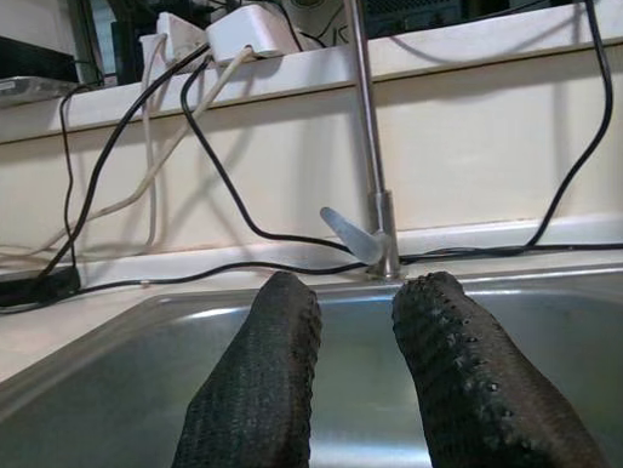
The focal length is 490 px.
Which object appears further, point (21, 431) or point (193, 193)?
point (193, 193)

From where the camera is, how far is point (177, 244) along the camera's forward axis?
60.9 centimetres

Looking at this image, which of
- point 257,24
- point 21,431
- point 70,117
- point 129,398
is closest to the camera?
point 21,431

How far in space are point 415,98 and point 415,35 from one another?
0.06 m

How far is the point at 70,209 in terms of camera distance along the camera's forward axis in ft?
2.03

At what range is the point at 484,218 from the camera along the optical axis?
20.02 inches

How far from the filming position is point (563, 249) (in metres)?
0.47

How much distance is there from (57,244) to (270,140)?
12.43 inches

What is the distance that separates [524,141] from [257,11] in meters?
0.29

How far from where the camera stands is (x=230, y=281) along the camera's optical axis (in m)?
0.56

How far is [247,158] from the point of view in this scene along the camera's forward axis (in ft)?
1.84

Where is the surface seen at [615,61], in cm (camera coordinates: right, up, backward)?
(28.6, 16.3, -44.9)

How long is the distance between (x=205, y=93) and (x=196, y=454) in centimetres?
50.7

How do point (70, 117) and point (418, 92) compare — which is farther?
point (70, 117)

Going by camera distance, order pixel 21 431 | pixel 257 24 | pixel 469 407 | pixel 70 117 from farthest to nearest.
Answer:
pixel 70 117, pixel 257 24, pixel 21 431, pixel 469 407

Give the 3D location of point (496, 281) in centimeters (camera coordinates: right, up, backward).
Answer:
(16.6, -4.3, -42.8)

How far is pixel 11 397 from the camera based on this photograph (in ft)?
1.14

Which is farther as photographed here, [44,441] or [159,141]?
[159,141]

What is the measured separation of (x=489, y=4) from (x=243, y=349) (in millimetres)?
576

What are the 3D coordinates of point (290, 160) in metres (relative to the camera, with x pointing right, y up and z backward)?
(-0.023, 0.083, -0.550)

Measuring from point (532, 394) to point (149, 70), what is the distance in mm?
635

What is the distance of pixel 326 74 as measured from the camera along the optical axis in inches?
19.38

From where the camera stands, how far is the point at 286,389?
0.212ft
